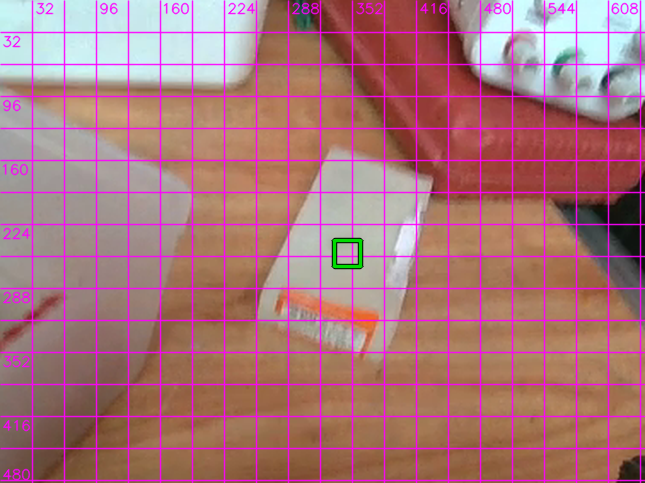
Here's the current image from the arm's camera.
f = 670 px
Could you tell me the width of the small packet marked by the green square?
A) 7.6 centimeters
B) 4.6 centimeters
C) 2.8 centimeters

B)

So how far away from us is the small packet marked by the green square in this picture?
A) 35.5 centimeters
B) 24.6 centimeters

B)

